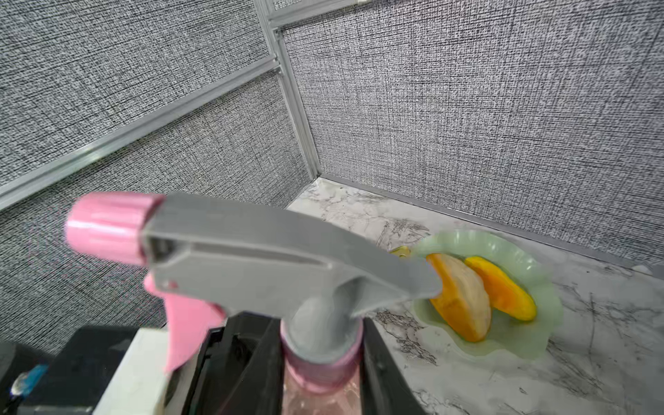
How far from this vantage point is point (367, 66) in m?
0.550

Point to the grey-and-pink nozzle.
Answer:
[269, 258]

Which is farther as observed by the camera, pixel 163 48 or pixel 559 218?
pixel 163 48

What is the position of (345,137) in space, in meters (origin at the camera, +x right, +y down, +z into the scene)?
(0.068, -0.186, 0.721)

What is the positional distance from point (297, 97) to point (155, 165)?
0.441 metres

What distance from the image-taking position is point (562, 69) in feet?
1.151

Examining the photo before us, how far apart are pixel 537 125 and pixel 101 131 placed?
0.832m

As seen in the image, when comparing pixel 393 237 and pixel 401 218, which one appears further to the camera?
pixel 401 218

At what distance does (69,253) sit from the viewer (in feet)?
1.570

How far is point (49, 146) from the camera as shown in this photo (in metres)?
0.424

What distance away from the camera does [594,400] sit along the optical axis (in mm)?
319

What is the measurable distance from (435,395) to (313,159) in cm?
70.5

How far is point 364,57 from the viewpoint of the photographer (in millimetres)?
541

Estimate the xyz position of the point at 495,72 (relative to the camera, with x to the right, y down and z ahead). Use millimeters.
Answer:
(302, -213, 407)

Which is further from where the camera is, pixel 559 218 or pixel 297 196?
pixel 297 196

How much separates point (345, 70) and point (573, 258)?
0.615 m

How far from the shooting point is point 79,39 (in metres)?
0.420

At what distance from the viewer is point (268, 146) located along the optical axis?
76.4cm
